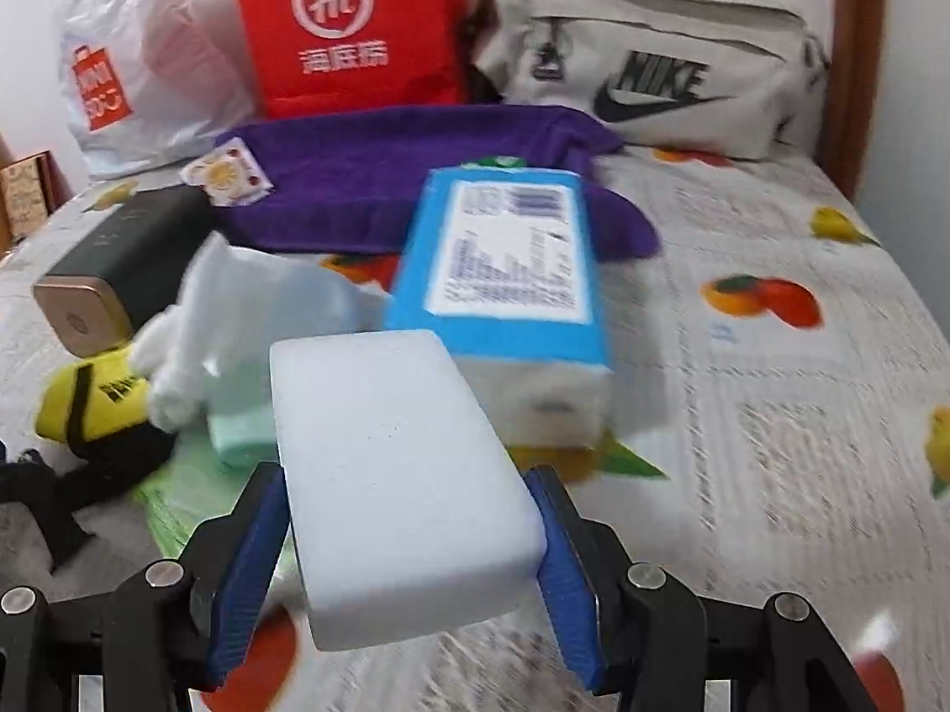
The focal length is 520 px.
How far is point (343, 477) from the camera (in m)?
0.109
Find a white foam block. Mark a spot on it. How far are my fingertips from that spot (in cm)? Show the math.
Where the fingertips would meet: pixel (410, 484), depth ≈ 12.9 cm
White foam block: pixel (416, 519), depth ≈ 10.1 cm
Forward = object depth − fingertip depth = 10.1 − 12.9 = -2.8 cm
Right of the fingertips ≈ 0.1 cm
Down from the fingertips ≈ 0.0 cm
Total distance = √(forward² + right² + down²) = √((-2.8)² + 0.1² + 0.0²) = 2.8 cm
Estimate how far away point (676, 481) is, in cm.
19.1
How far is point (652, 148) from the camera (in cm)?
44.8
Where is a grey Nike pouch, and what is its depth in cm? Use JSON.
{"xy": [720, 71], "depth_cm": 37.4}
